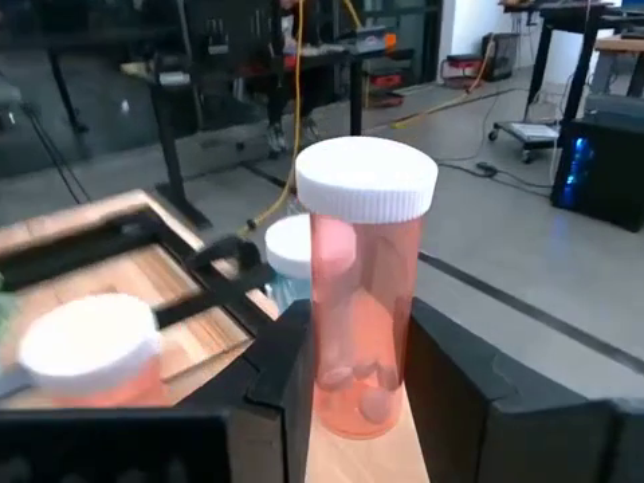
Between pixel (x=306, y=267) and the white cap at pixel (x=366, y=181), the one that comes first in depth is the white cap at pixel (x=366, y=181).
Along the camera's viewing axis, pixel (x=82, y=99) is 3.2 m out.
Measured from the camera, the farther of pixel (x=379, y=52) and pixel (x=468, y=81) is pixel (x=468, y=81).
The distance separating pixel (x=22, y=165) and the white cap at pixel (x=366, y=181) is roughly 3.7 m.
Behind pixel (x=286, y=36), at a greater camera distance, sits pixel (x=22, y=165), by 0.8 m.
The Euclidean distance from pixel (x=468, y=81) to pixel (x=379, y=52) measures 2.7 m.
The estimated depth of pixel (x=255, y=187) from the camera is 2.7 m.
